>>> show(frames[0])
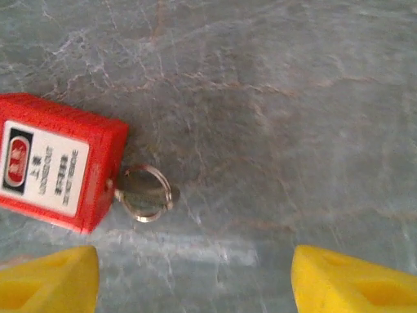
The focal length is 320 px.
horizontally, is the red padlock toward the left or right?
left
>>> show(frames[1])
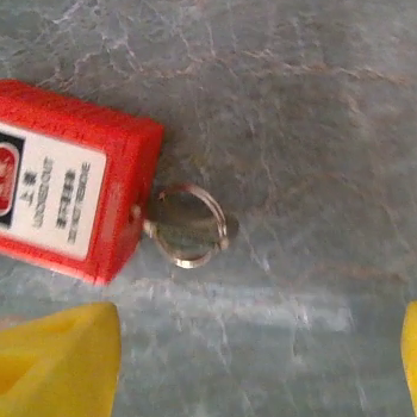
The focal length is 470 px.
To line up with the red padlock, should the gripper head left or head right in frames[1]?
left
